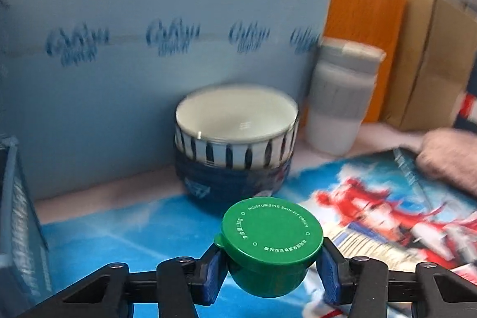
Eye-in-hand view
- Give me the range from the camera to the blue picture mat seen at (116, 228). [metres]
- Around 0.227 m
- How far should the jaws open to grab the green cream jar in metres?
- Around 0.041 m
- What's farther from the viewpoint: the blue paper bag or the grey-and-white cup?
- The grey-and-white cup
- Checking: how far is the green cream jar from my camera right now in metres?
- Around 0.121 m
